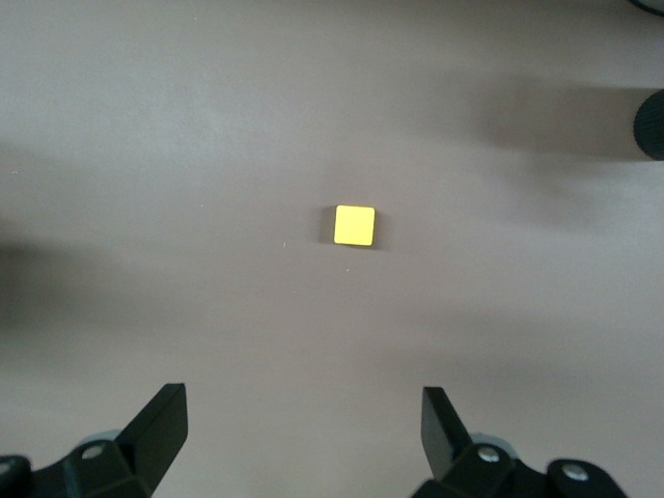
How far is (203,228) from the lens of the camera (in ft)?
1.901

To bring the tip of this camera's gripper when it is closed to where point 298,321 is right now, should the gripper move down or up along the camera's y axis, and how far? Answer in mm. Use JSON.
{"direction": "down", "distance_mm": 44}

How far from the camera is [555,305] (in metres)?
0.576

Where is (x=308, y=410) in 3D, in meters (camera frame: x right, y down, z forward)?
(-0.040, 0.243, 0.610)

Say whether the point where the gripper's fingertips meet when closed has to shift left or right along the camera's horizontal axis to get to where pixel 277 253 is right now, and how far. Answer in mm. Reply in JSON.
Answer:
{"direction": "left", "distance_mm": 72}

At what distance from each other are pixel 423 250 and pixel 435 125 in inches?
6.86

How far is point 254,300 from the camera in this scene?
0.591m

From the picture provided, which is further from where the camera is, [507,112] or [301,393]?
[301,393]

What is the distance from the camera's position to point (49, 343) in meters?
0.611

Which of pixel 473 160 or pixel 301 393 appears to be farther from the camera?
pixel 301 393

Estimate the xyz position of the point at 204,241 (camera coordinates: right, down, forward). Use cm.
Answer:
(-18.8, -1.4, 58.2)

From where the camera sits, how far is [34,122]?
0.568m

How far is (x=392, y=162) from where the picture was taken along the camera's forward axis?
0.559 meters

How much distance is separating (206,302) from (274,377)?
151mm

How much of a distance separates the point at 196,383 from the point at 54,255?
28.5 cm

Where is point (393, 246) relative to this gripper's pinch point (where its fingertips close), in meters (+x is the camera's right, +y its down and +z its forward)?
(0.095, -0.066, 0.410)

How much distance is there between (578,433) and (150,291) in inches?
26.61

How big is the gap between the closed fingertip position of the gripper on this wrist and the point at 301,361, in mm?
451

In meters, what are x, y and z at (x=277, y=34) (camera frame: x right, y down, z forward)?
(-0.078, -0.293, 0.541)

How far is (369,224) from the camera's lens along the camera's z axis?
524 millimetres

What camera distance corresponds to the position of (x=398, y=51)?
1.768 feet

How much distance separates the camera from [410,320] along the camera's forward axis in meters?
0.587

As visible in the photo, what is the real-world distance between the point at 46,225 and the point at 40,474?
603mm

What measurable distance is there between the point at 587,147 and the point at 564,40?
14.5 cm
